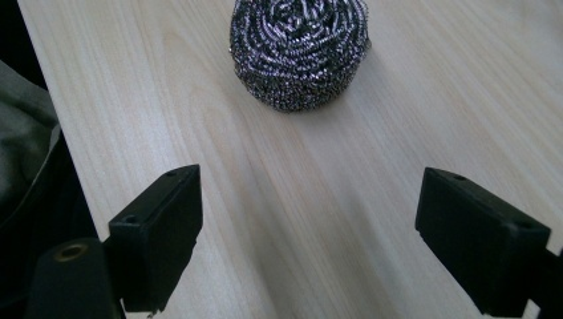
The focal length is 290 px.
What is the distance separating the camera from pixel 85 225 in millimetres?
221

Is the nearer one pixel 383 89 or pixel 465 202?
pixel 465 202

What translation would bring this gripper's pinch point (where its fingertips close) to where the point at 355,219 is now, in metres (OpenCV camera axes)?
(0.025, 0.021, 0.020)

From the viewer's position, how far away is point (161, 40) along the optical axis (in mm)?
155

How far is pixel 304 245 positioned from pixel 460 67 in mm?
118

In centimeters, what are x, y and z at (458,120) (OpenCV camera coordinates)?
(8.7, -1.9, 14.0)

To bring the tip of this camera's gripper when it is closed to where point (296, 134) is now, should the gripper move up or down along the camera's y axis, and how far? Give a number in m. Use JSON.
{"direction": "up", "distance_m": 0.018}

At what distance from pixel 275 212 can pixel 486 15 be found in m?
0.150

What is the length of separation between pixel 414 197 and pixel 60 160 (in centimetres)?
26.2

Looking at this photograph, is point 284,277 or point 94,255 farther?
point 284,277

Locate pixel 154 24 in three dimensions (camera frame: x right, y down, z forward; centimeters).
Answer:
(-6.9, -7.4, 15.8)

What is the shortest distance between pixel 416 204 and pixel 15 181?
10.99 inches

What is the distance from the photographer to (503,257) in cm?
6.3

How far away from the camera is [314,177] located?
0.137 meters

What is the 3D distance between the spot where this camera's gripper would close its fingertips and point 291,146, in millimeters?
31

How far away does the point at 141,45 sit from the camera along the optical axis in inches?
6.10

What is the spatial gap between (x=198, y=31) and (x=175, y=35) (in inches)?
0.49

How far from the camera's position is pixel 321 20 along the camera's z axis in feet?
0.349

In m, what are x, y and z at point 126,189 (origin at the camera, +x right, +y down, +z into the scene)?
(-0.075, 0.015, 0.139)

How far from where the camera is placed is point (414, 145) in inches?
5.44

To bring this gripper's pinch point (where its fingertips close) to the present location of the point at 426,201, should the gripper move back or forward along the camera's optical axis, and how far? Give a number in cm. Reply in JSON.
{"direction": "back", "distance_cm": 2.3}

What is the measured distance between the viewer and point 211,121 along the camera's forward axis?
14.5cm

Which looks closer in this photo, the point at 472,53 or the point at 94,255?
the point at 94,255

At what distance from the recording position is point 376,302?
0.125 metres
